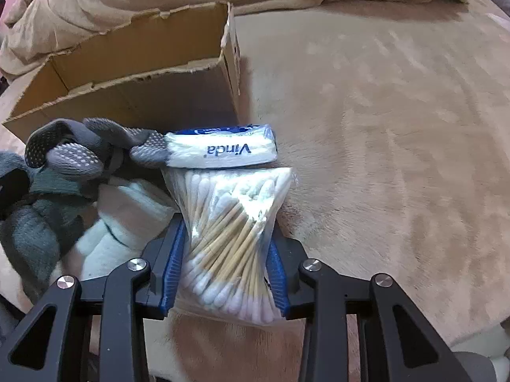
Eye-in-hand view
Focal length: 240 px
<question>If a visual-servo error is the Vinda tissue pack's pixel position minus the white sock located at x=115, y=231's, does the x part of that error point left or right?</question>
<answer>Right</answer>
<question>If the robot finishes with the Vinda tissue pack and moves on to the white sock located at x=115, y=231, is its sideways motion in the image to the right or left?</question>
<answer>Left</answer>
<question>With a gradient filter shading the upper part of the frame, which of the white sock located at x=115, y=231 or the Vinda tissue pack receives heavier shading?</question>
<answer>The Vinda tissue pack</answer>
